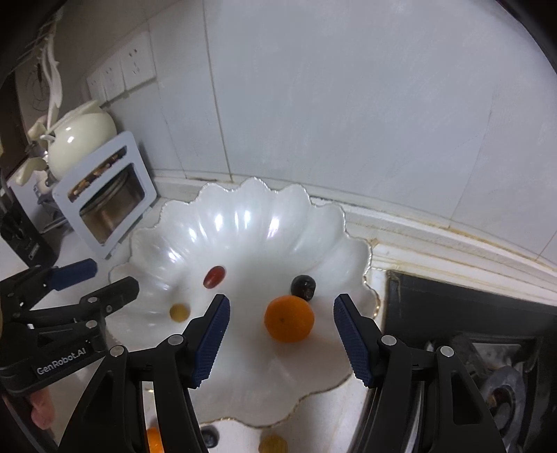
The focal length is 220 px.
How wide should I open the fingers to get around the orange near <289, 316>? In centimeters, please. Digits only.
4.5
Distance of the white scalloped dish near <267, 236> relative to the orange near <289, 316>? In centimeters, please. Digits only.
13.0
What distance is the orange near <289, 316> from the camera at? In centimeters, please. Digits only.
18.3
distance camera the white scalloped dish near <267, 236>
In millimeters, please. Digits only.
288
